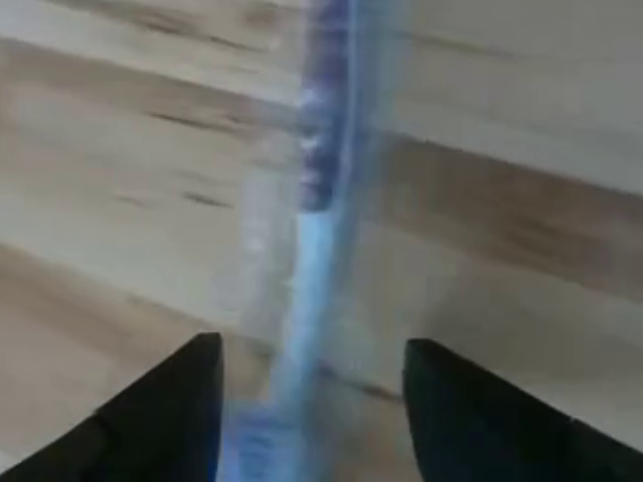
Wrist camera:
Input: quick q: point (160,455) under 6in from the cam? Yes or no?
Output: yes
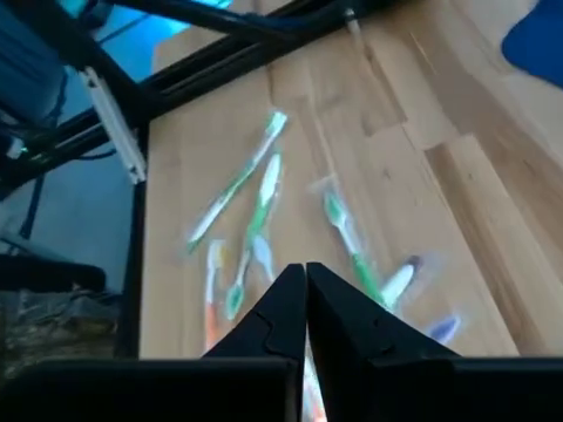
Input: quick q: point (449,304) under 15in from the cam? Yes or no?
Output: yes
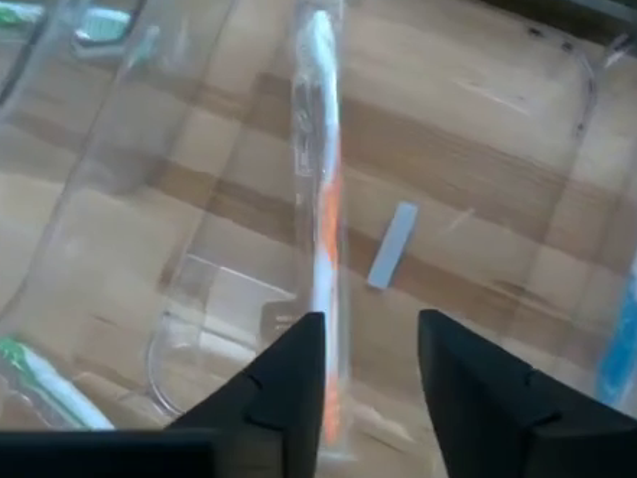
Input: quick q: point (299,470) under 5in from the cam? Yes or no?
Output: yes
